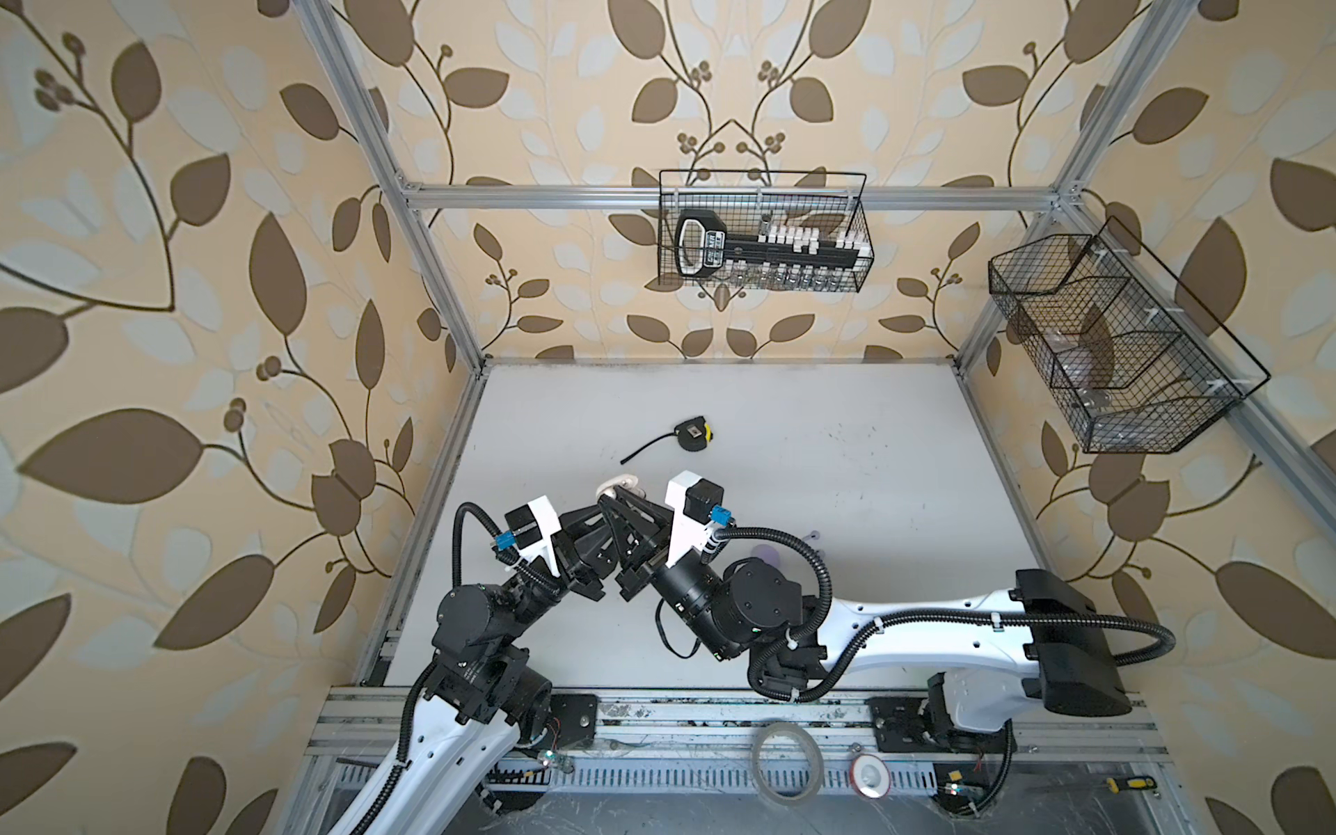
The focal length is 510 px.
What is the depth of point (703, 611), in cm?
49.5
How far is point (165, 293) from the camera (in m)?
0.539
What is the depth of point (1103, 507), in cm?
85.1
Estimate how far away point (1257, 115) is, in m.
0.622
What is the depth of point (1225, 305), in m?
0.652
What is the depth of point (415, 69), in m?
0.797
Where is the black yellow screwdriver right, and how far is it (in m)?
(1115, 784), 0.694 m
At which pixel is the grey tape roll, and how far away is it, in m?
(819, 770), 0.678 m
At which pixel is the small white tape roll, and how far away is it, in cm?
(868, 774), 70.7 cm
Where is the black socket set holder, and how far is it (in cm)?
(783, 257), 84.4 cm
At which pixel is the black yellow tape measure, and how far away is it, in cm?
(694, 433), 105.1 cm
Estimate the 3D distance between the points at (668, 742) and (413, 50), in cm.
109.8
